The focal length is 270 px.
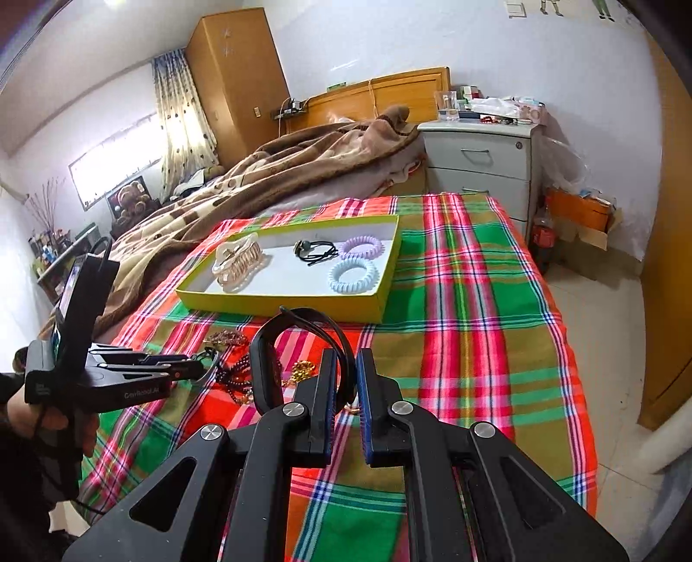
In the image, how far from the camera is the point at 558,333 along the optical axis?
16.1 centimetres

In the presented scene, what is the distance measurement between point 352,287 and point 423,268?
0.261 ft

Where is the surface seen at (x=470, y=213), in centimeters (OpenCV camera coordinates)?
(18.2, -11.0, 34.3)

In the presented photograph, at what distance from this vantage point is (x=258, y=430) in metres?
0.064

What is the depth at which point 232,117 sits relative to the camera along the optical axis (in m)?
1.628

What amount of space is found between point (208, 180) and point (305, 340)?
250.7cm

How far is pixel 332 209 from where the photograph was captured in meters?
0.442

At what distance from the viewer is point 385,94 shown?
1149mm

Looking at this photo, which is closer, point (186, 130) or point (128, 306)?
point (128, 306)

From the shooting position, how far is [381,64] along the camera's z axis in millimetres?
1129

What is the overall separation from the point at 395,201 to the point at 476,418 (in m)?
0.356

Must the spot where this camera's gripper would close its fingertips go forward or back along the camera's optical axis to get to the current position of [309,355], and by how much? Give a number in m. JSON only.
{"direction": "forward", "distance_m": 0.093}

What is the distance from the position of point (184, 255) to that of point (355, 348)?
0.563 m

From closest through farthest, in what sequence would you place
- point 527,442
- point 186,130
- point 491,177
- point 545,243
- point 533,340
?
point 527,442
point 533,340
point 491,177
point 545,243
point 186,130

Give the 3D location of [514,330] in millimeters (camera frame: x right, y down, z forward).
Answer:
(138, 33, 182)

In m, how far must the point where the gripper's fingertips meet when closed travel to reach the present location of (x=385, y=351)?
0.082

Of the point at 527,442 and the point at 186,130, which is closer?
the point at 527,442

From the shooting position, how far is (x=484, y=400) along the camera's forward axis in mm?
150

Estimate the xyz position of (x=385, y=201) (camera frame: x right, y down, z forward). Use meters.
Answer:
(0.068, -0.148, 0.422)

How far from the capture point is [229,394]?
8.02 inches

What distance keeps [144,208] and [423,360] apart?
2.451 meters

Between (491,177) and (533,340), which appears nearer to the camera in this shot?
(533,340)

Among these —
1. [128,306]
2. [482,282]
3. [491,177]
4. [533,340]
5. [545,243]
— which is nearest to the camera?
[533,340]

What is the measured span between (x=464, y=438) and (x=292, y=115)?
87.82 inches

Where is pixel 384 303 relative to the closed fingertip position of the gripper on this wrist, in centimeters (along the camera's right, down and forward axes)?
(3.4, -2.5, 10.6)

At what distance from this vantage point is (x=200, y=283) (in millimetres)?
353

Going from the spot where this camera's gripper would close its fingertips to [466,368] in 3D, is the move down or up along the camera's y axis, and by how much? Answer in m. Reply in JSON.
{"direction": "down", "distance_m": 0.020}
